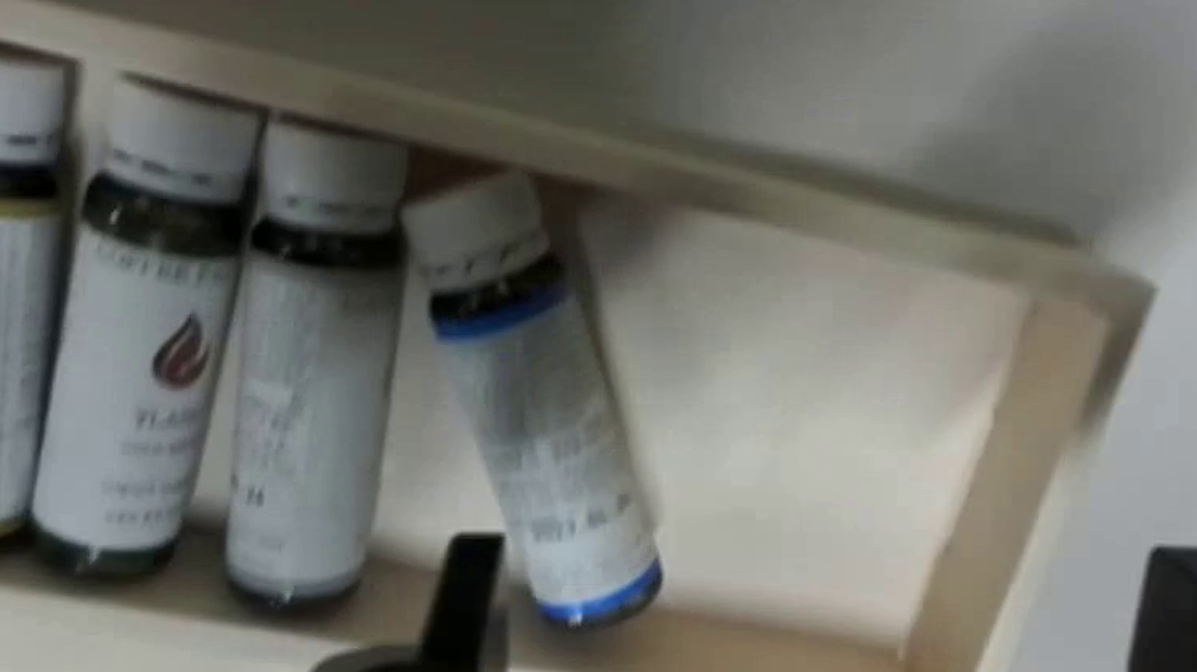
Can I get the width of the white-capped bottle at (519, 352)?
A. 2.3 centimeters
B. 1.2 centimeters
A
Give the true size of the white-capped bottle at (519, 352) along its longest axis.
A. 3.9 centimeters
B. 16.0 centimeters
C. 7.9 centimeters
C
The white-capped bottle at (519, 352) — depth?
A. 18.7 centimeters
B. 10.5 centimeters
A
